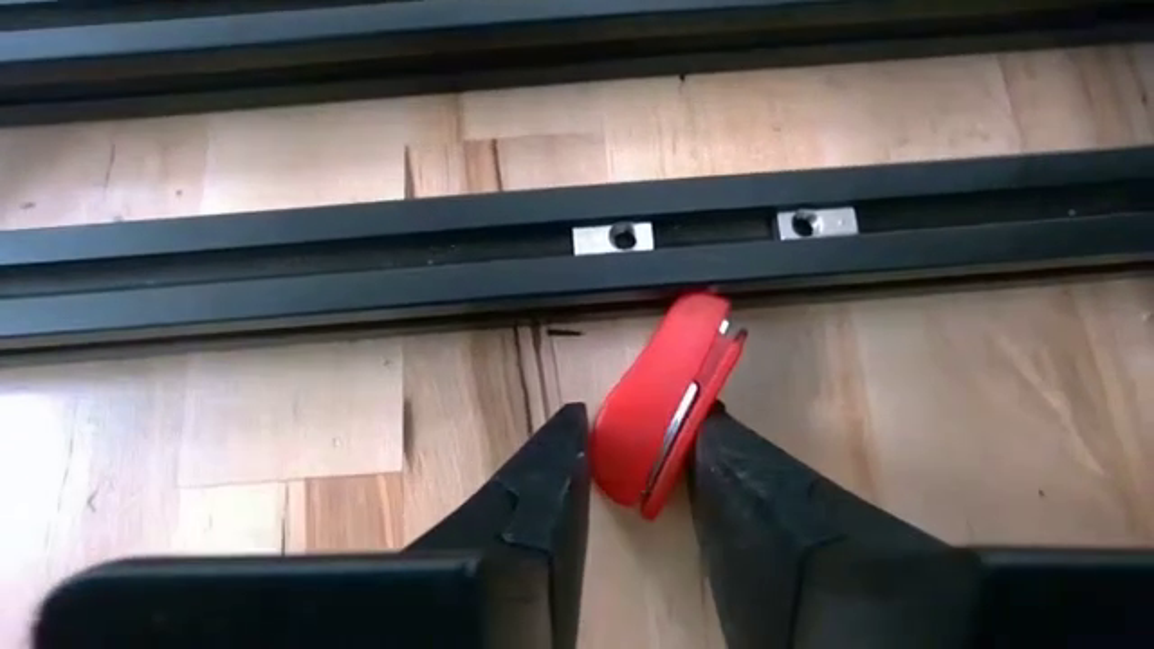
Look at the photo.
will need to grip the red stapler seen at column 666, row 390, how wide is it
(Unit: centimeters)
I'd say 1.6 cm.

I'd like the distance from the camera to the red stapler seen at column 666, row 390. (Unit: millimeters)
It's roughly 100 mm from the lens.

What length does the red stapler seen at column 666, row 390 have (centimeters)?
4.1 cm.

